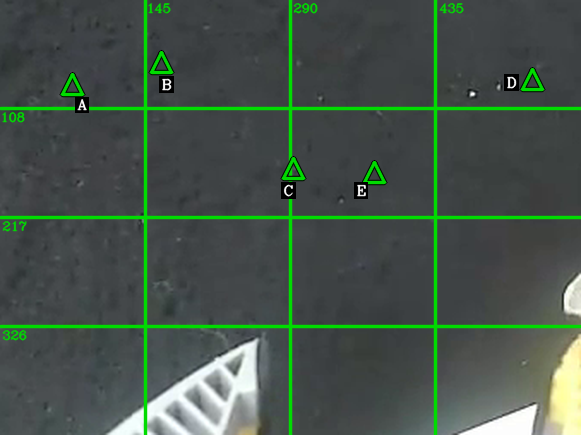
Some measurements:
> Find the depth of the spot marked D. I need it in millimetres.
233 mm.
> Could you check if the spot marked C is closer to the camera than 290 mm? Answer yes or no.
Yes.
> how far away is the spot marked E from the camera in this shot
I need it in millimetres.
216 mm.
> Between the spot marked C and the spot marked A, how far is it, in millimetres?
64 mm.
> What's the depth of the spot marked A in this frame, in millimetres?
218 mm.
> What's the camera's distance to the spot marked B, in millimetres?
223 mm.
